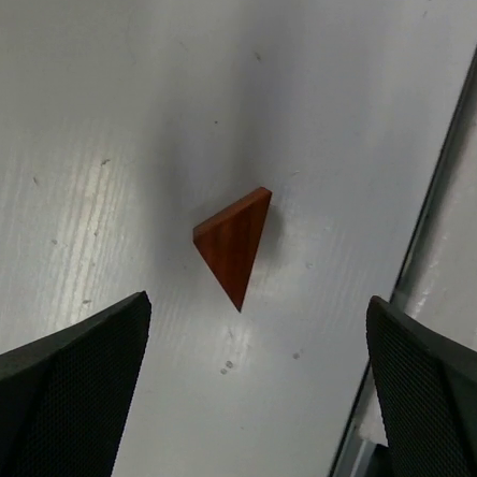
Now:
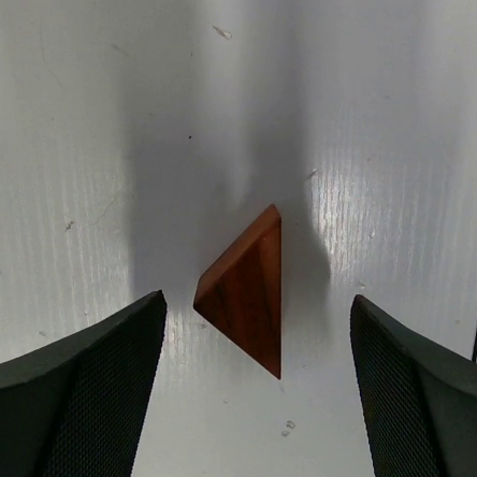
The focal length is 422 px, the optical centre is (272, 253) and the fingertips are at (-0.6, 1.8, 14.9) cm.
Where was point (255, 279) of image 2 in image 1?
[243, 232]
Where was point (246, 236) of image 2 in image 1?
[243, 201]
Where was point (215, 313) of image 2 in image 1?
[208, 250]
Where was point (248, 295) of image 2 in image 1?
[235, 243]
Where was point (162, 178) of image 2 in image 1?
[187, 146]
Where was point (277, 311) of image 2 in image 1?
[252, 259]
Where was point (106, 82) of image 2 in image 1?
[166, 65]
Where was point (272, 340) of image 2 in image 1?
[243, 280]
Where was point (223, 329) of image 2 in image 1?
[211, 264]
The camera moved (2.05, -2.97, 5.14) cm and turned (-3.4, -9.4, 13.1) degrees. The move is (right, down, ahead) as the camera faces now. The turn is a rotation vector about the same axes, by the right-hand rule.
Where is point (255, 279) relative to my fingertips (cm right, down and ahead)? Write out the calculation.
In image 1: (243, 232)
Lens distortion: small
Without the rotation = (243, 232) rotated by (3.4, 9.4, -13.1) degrees = (305, 206)
Shift in y = 206 − 279 = -73 px
Pixels from centre = 206 − 253 = -47 px
Depth = (focal length × move down − pixels from centre × move ahead) / shift = (422 × (-2.97) − (-47) × 5.14) / (-73) = (-1253.34 − (-241.58)) / (-73) = -1011.76 / (-73) = 13.9 cm
Right of the camera = (x − centre x) × depth / focal length = (255 − 272) × 13.9 / 422 = -0.6 cm
Down from the camera = (y − centre y) × depth / focal length = (279 − 253) × 13.9 / 422 = 0.9 cm
From the fingertips = (right, down, depth) − fingertips = (-0.6, 0.9, 13.9) − (-0.6, 1.8, 14.9) = (0.0, -0.9, -1.0) cm
If I closed now, would that point be between the fingertips? maybe
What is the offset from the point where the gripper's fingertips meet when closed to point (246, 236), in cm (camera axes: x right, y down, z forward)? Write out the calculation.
In image 1: (243, 201)
Lens distortion: small
Without the rotation = (243, 201) rotated by (3.4, 9.4, -13.1) degrees = (298, 176)
Shift in y = 176 − 236 = -60 px
Pixels from centre = 176 − 253 = -77 px
Depth = (focal length × move down − pixels from centre × move ahead) / shift = (422 × (-2.97) − (-77) × 5.14) / (-60) = (-1253.34 − (-395.78)) / (-60) = -857.56 / (-60) = 14.3 cm
Right of the camera = (x − centre x) × depth / focal length = (246 − 272) × 14.3 / 422 = -0.9 cm
Down from the camera = (y − centre y) × depth / focal length = (236 − 253) × 14.3 / 422 = -0.6 cm
From the fingertips = (right, down, depth) − fingertips = (-0.9, -0.6, 14.3) − (-0.6, 1.8, 14.9) = (-0.3, -2.4, -0.6) cm
If I closed now, would that point be between the fingertips? no
